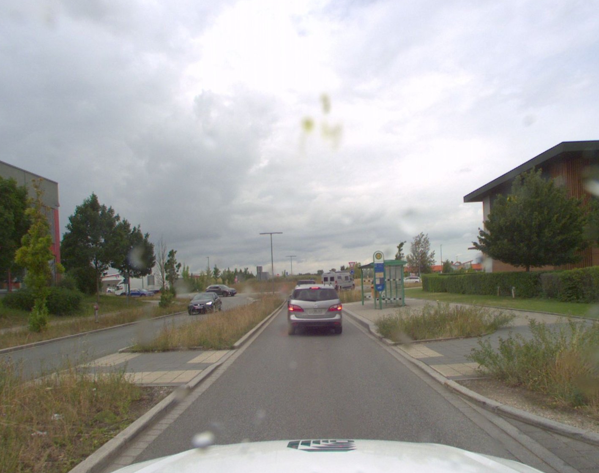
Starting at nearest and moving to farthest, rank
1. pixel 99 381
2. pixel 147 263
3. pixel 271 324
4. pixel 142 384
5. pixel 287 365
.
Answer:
pixel 99 381
pixel 142 384
pixel 287 365
pixel 271 324
pixel 147 263

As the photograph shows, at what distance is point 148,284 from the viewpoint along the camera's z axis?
7046 centimetres

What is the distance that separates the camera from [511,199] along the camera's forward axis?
22.1 meters

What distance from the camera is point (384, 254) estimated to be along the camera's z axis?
20.8 metres

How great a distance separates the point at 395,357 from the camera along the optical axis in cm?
829

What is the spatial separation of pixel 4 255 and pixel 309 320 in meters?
19.0

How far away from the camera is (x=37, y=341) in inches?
558

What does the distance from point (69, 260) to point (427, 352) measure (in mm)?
32792

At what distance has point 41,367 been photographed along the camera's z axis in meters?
5.74

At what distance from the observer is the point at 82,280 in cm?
4077

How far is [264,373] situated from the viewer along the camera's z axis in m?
7.08

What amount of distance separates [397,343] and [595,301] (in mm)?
11188

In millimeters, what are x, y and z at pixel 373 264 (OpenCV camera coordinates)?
(3873, 1495, 21352)

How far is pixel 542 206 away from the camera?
21.0 m

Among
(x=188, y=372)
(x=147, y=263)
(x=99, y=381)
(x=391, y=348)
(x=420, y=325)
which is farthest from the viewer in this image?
(x=147, y=263)

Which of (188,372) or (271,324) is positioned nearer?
(188,372)

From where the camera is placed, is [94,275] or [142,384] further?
[94,275]

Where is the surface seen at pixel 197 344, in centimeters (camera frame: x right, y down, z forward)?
(-255, 271, 1017)

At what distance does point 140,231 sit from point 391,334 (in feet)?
126

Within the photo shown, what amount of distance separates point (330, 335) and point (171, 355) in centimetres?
477

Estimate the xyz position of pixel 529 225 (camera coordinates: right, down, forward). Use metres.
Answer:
(11.79, -0.53, 20.76)

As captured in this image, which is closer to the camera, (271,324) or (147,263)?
(271,324)

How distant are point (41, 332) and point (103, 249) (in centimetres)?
2083
